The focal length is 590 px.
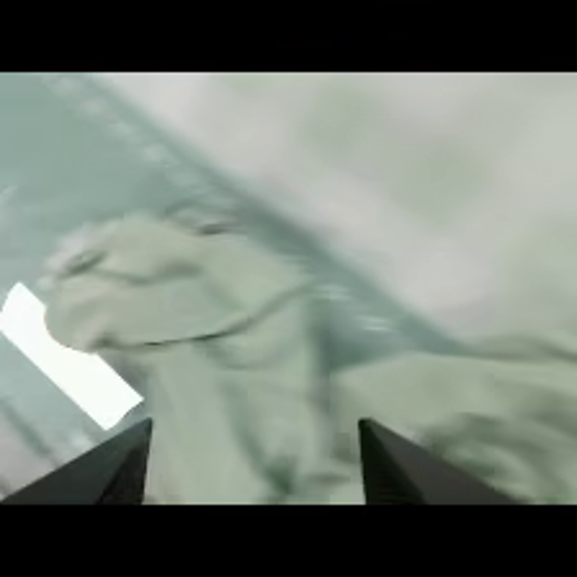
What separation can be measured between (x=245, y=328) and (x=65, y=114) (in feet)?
0.759

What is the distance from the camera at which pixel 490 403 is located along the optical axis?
0.318 meters

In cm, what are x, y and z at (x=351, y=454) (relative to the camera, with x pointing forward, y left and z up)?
(36.0, -6.2, -8.2)

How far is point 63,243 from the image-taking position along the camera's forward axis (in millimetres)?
474

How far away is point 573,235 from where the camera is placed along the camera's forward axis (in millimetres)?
290

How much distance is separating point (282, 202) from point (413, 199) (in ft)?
0.276

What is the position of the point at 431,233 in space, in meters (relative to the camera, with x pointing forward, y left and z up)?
(0.326, -0.100, 0.048)

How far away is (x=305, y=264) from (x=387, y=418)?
106 millimetres

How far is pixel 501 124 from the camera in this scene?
0.298 meters

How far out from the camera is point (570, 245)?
0.955 feet

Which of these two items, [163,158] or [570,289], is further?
[163,158]

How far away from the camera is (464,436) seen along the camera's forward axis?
0.330 meters

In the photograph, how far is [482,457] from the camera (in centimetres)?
32.8

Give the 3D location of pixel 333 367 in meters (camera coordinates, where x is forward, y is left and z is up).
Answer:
(0.368, -0.052, -0.029)

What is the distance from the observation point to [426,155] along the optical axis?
1.056 ft

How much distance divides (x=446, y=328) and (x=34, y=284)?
338 mm

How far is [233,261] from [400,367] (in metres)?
0.130

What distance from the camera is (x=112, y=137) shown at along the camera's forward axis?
17.38 inches

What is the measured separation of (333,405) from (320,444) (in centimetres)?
2.5
